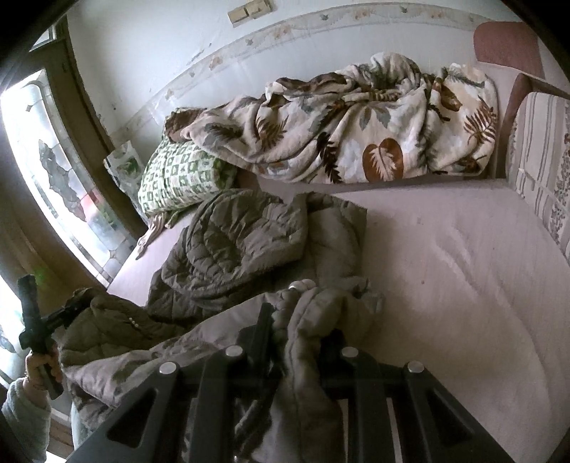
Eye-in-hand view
Is there a leaf-print blanket in this image? Answer: yes
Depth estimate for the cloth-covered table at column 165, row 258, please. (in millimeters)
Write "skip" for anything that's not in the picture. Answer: skip
